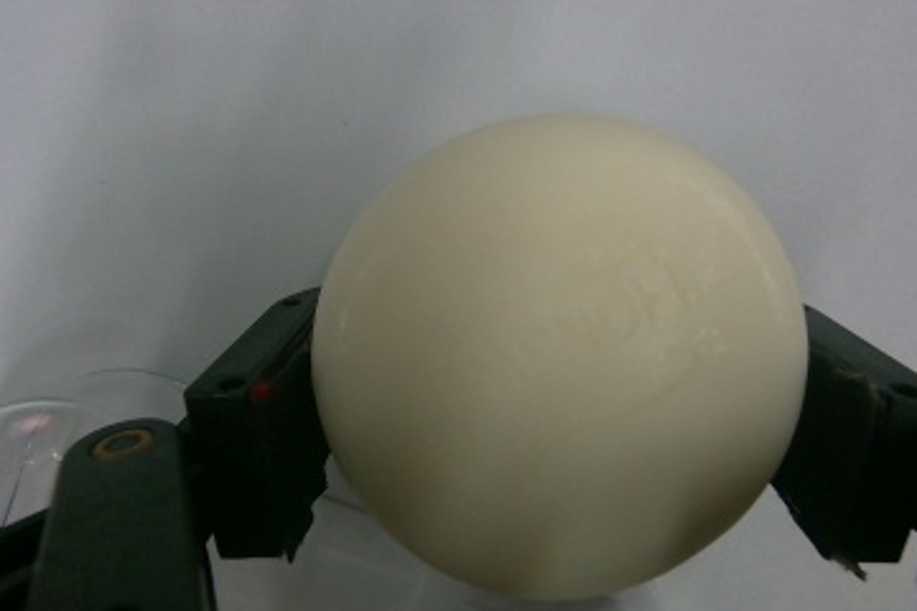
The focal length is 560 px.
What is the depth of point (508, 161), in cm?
7.1
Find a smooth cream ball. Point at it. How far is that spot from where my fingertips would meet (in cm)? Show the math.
Where the fingertips would meet: pixel (533, 342), depth: about 11.4 cm
Smooth cream ball: pixel (559, 324), depth: about 6.7 cm
Ahead = object depth - fingertip depth = 6.7 - 11.4 = -4.7 cm
Right of the fingertips: about -0.1 cm
Down from the fingertips: about -0.5 cm
Distance = sqrt(ahead^2 + right^2 + down^2) = sqrt((-4.7)^2 + (-0.1)^2 + (-0.5)^2) = 4.7 cm
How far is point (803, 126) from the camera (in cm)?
10.2
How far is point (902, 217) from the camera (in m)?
0.103
